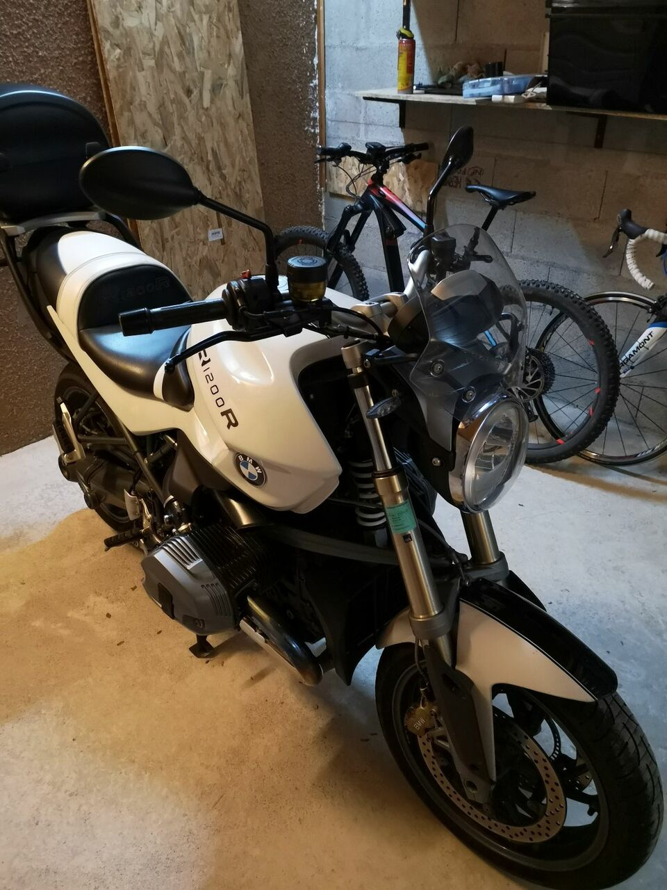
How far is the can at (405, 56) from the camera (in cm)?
280.9
